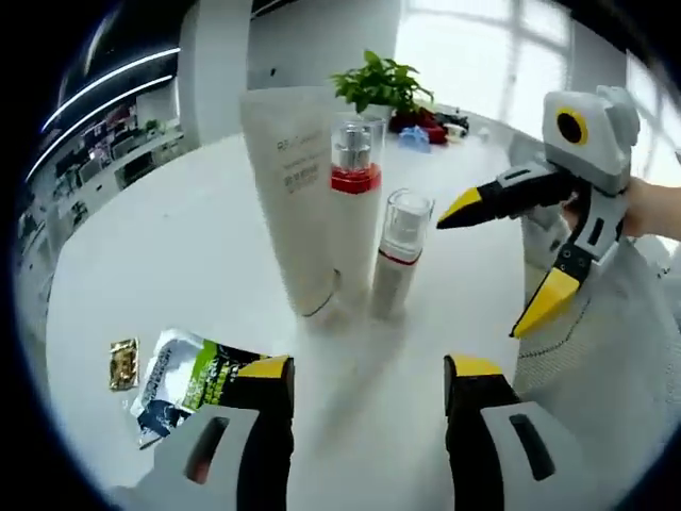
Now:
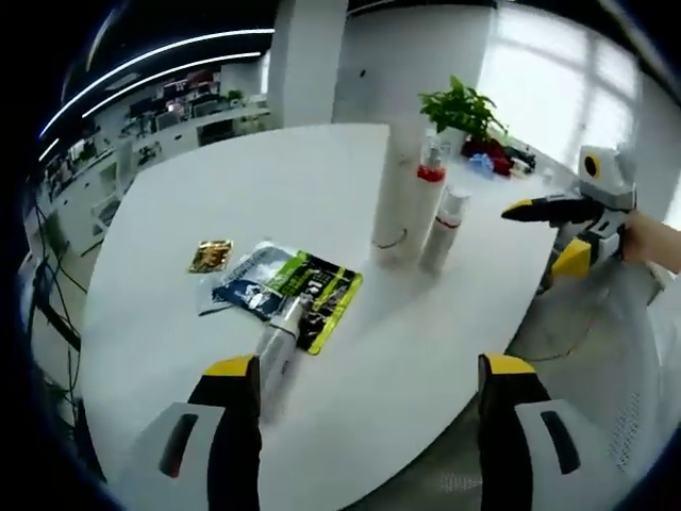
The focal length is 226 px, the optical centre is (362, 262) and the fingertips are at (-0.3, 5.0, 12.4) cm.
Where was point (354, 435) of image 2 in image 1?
out of view
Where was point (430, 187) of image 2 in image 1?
[362, 199]
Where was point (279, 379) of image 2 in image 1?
out of view
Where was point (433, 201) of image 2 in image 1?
[371, 217]
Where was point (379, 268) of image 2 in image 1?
[317, 336]
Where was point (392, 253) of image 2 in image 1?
[329, 307]
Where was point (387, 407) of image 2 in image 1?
out of view
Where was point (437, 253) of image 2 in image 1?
[393, 298]
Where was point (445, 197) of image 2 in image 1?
[390, 215]
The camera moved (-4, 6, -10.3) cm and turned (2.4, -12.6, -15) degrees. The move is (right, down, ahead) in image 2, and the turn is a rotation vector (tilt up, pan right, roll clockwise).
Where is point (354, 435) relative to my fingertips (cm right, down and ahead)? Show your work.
In image 1: out of view, so can't triangulate
Depth by eye ≈ 14.9 cm
Right of the camera ≈ -0.7 cm
Down from the camera ≈ 14.6 cm
From the fingertips = (right, down, depth) - fingertips = (-0.7, 14.6, 14.9) - (-0.3, 5.0, 12.4) = (-0.4, 9.6, 2.5) cm
Between the fingers? no
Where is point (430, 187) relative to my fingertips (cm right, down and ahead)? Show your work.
In image 1: (362, 199)
Lens distortion: too large to triangulate
Depth by eye ≈ 25.1 cm
Right of the camera ≈ 8.1 cm
Down from the camera ≈ -8.9 cm
From the fingertips = (right, down, depth) - fingertips = (8.1, -8.9, 25.1) - (-0.3, 5.0, 12.4) = (8.4, -13.9, 12.7) cm
Between the fingers? no
